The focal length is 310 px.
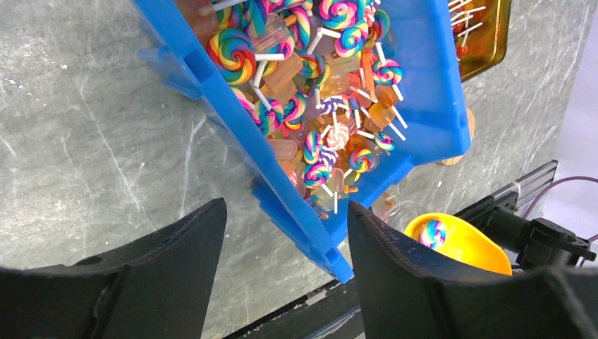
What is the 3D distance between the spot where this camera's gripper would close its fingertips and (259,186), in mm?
132

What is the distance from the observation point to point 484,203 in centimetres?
54.9

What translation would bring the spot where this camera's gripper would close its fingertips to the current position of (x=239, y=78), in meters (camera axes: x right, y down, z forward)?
(-0.024, -0.065, 0.007)

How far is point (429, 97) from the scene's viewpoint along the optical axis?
22.9 centimetres

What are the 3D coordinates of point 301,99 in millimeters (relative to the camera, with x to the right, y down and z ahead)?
(2, -51, 219)

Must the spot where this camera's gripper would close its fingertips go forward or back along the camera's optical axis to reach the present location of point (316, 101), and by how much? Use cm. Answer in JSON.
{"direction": "forward", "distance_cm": 7.4}

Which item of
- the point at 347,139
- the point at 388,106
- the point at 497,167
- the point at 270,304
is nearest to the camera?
the point at 388,106

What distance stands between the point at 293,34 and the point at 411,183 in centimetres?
29.4

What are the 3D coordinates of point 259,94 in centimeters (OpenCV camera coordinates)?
(-2.2, -4.4, 17.4)

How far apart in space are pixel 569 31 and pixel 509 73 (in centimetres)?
19.1

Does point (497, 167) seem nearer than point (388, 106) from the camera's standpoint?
No

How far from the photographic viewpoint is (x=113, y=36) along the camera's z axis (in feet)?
0.620

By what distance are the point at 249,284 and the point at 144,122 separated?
0.190 metres

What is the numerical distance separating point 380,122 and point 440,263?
20.3 centimetres

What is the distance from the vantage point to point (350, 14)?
0.602 ft

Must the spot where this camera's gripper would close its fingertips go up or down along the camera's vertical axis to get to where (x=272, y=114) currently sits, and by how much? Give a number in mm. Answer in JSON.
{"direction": "up", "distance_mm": 53}

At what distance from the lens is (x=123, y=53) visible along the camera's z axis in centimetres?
19.4

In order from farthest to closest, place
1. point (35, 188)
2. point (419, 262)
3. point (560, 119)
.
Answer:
point (560, 119), point (35, 188), point (419, 262)

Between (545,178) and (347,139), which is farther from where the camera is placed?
(545,178)

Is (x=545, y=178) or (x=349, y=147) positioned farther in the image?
(x=545, y=178)

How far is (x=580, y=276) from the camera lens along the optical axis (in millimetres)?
34

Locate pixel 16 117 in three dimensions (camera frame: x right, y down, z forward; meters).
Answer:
(-0.165, -0.031, 0.176)

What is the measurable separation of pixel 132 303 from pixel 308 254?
14.6cm

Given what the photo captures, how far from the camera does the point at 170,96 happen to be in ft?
0.714

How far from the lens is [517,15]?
16.82 inches

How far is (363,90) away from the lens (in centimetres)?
24.3

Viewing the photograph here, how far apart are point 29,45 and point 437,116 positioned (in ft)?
0.884
